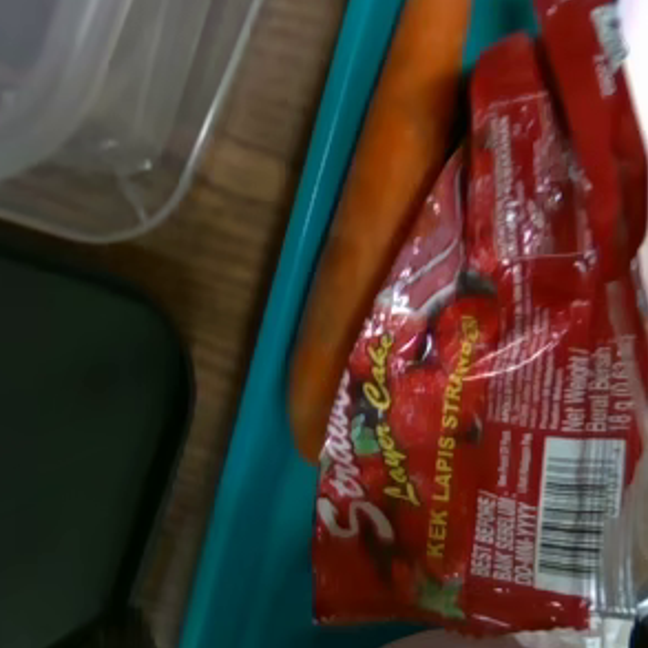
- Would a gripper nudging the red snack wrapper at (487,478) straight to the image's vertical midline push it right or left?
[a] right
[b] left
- [b] left
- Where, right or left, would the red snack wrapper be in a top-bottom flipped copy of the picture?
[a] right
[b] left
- [a] right
